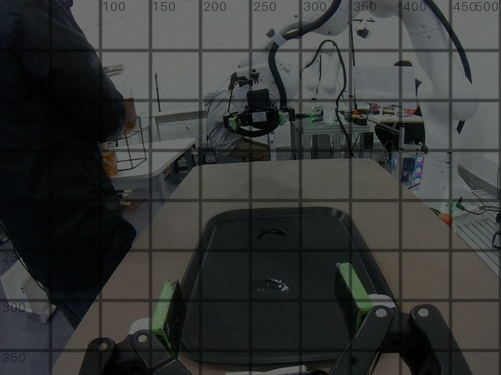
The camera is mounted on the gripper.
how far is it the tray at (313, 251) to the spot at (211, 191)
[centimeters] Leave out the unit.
35.0
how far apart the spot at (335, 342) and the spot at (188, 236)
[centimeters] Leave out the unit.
31.9
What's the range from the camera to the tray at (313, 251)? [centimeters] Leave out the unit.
42.8
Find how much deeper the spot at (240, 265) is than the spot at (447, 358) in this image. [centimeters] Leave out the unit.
34.7
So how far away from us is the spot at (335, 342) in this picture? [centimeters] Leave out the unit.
26.4
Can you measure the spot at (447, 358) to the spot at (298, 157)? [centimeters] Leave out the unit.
269.6
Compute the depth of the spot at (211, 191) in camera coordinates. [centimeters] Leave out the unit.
70.2
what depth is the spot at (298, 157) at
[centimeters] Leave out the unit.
270.2
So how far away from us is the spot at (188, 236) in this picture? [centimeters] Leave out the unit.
49.9
